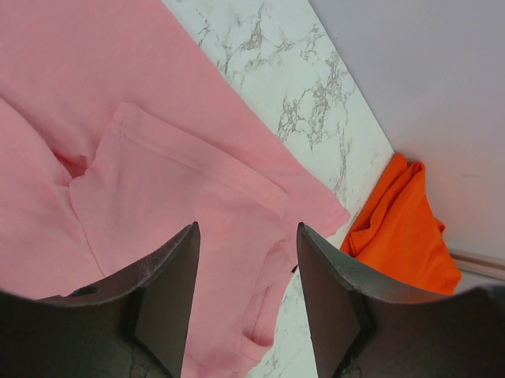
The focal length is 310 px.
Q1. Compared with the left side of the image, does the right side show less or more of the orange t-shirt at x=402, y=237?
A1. more

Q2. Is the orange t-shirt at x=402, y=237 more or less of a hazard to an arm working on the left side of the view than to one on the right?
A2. less

